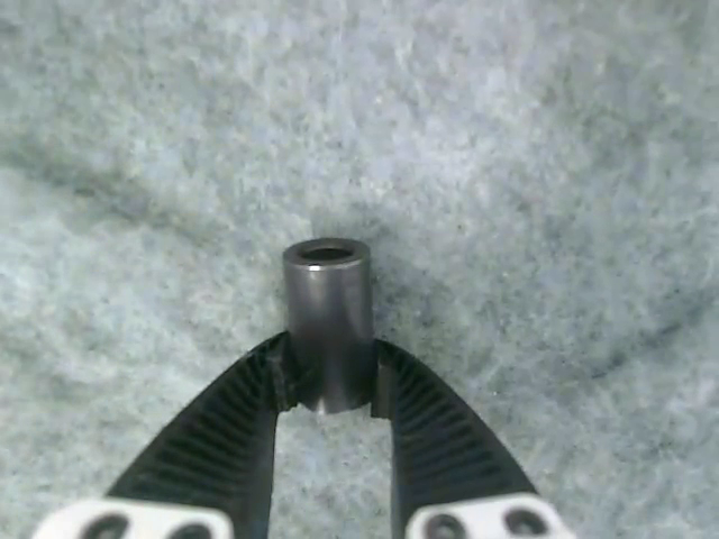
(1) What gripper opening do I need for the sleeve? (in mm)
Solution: 18 mm
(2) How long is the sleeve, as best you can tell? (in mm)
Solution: 38 mm
